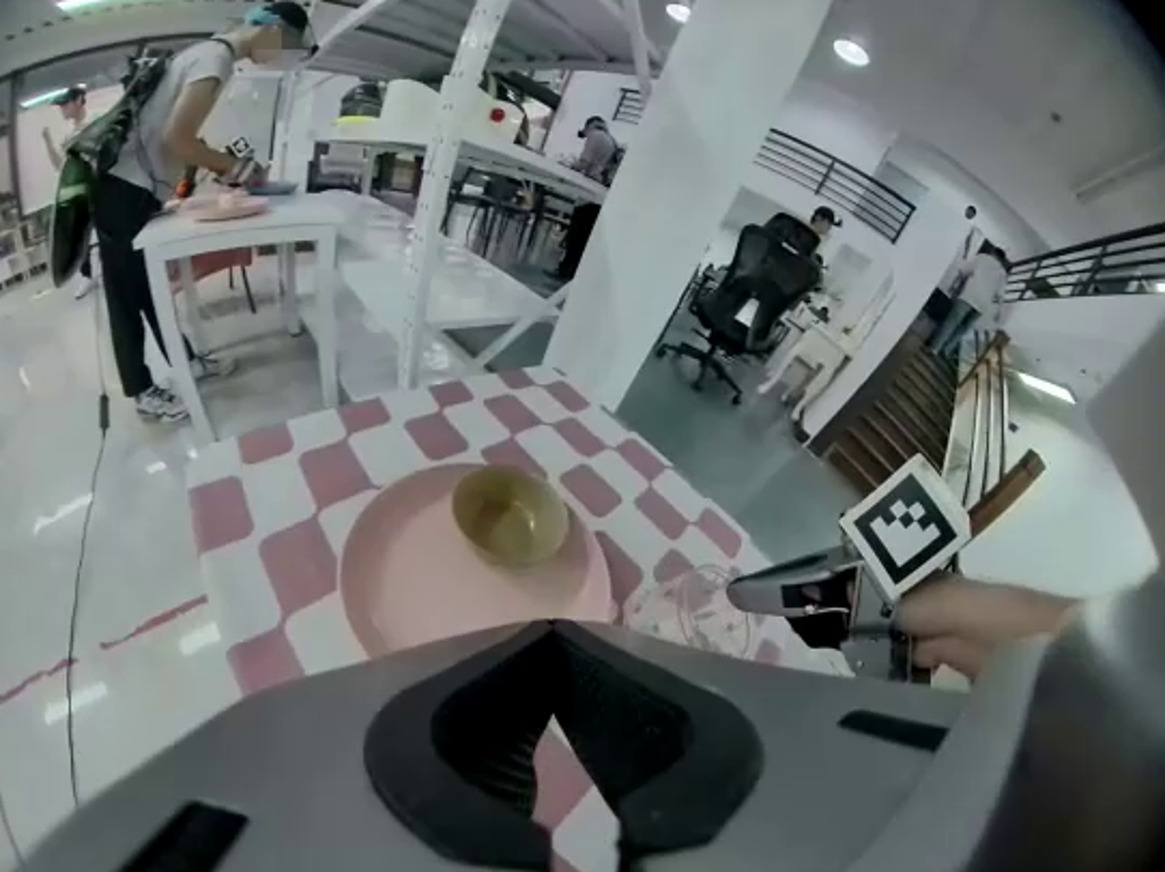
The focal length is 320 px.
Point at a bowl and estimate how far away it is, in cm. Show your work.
Position in the image: (516, 522)
Edges: (510, 467), (510, 565)
Size in the image = 565 - 467 = 98 px
Actual size: about 10.5 cm
Distance = focal length * actual size / size in the image = 320 * 10.5 / 98 = 34.3 cm
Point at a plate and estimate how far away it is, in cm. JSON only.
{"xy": [415, 583], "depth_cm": 27.7}
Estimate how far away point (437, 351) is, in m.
1.44
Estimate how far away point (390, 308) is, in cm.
72.2
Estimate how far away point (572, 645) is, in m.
0.09
